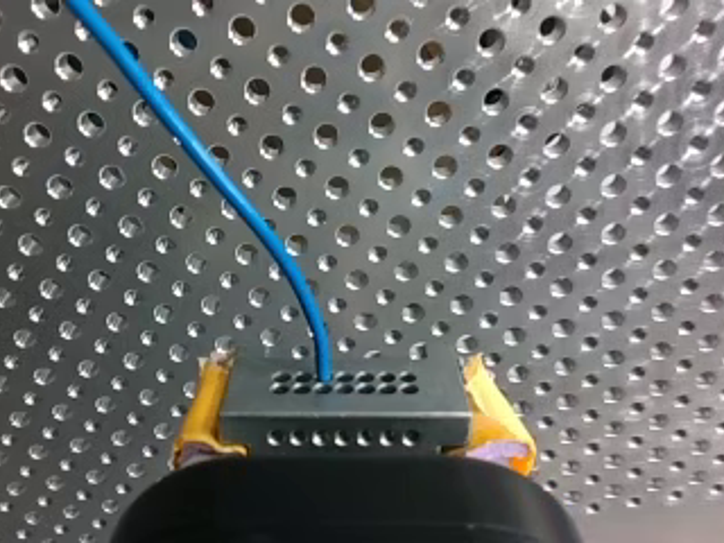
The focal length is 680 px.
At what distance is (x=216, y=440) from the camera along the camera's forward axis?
0.11 m

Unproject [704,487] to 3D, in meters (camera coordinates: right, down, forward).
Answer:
(0.167, 0.105, 0.338)

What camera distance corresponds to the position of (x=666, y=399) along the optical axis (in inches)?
12.22

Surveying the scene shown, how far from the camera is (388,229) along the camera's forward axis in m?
0.27

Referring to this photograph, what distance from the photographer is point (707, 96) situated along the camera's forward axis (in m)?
0.25

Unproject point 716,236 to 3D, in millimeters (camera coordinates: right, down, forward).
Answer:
(137, -13, 272)

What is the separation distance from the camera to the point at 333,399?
11.1 cm

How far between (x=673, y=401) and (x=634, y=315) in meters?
0.05

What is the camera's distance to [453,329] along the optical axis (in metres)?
0.29

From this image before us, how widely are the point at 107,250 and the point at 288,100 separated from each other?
0.09m

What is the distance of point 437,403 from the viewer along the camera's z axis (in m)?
0.11

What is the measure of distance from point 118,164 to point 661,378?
243 mm

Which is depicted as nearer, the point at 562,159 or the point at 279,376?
the point at 279,376

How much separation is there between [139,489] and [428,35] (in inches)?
9.53

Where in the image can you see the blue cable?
(222, 188)

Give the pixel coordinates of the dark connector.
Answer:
[347,401]

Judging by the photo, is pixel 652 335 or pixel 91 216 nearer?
pixel 91 216

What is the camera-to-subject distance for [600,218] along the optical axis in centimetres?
26.6

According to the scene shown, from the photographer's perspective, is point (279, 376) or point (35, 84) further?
point (35, 84)
